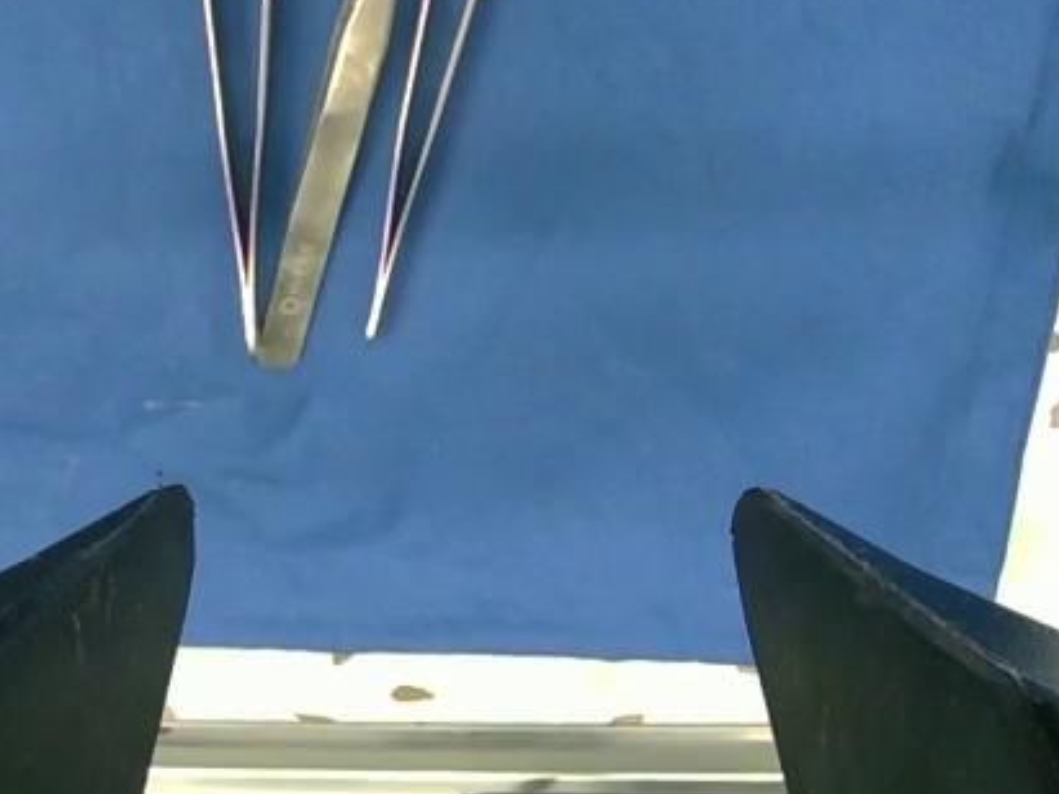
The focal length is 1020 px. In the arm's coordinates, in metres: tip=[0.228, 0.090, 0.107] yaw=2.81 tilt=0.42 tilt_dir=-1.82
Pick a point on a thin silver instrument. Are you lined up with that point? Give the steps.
Thin silver instrument: at (390, 246)
Going straight down, the gripper lands at: (480, 296)
Gap right in the image ≈ -0.019 m
Gap up in the image ≈ 0.012 m
Image right, in the arm's axes = (cos(yaw), sin(yaw)) = (cos(2.81), sin(2.81)) = (-0.946, 0.326)
Image up, in the arm's axes = (-sin(yaw), cos(yaw)) = (-0.326, -0.946)
Move = gap right · image right + gap up · image up = -0.019 · (-0.946, 0.326) + 0.012 · (-0.326, -0.946) = (0.014, -0.018) m
Target = tip + move = (0.228, 0.090) + (0.014, -0.018) = (0.242, 0.072) m
Distance to move = √(0.014² + (-0.018)²) = 0.023 m
Lined up (within 0.02 m)? 0.023 ≥ 0.02, so no
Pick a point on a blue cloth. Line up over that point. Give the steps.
Blue cloth: at (769, 158)
Going straight down, the gripper lands at: (480, 296)
Gap right in the image ≈ 0.061 m
Gap up in the image ≈ 0.032 m
Image right, in the arm's axes = (cos(yaw), sin(yaw)) = (cos(2.81), sin(2.81)) = (-0.946, 0.326)
Image up, in the arm's axes = (-sin(yaw), cos(yaw)) = (-0.326, -0.946)
Move = gap right · image right + gap up · image up = 0.061 · (-0.946, 0.326) + 0.032 · (-0.326, -0.946) = (-0.068, -0.010) m
Target = tip + move = (0.228, 0.090) + (-0.068, -0.010) = (0.160, 0.080) m
Distance to move = √((-0.068)² + (-0.010)²) = 0.069 m
Lined up to begin with (within 0.02 m)? 0.069 ≥ 0.02, so no
